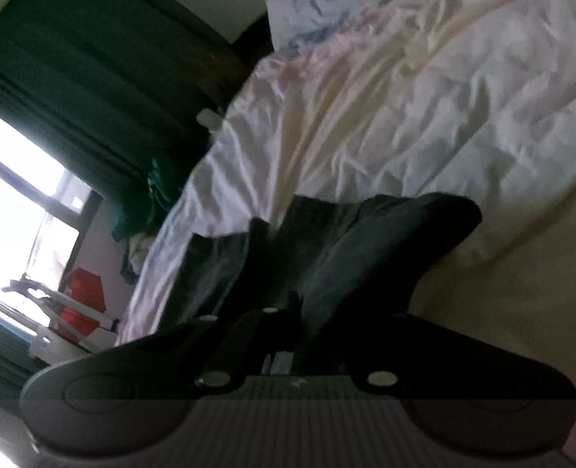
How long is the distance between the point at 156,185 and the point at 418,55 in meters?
1.226

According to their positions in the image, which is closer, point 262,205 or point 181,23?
point 262,205

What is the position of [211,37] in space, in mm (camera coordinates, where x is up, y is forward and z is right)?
(1254, 1488, -510)

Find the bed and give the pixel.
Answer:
(430, 106)

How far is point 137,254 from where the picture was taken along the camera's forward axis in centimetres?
136.0

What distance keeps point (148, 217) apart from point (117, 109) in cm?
67.4

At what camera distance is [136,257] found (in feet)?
4.454

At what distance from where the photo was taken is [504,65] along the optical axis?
0.586 feet

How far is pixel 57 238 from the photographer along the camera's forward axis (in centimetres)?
146.3

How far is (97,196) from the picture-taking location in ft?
4.961

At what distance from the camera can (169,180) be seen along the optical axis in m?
1.212

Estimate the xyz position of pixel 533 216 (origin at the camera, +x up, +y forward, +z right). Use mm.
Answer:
(11, 133, 155)

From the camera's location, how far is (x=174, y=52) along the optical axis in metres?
1.399

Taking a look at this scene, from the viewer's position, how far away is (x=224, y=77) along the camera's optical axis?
1.373 metres

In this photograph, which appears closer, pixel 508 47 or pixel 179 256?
pixel 508 47

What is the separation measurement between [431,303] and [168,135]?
66.33 inches

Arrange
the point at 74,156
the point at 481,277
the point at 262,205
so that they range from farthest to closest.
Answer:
the point at 74,156 → the point at 262,205 → the point at 481,277

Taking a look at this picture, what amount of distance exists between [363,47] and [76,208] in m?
1.882

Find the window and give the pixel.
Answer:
[22,206]
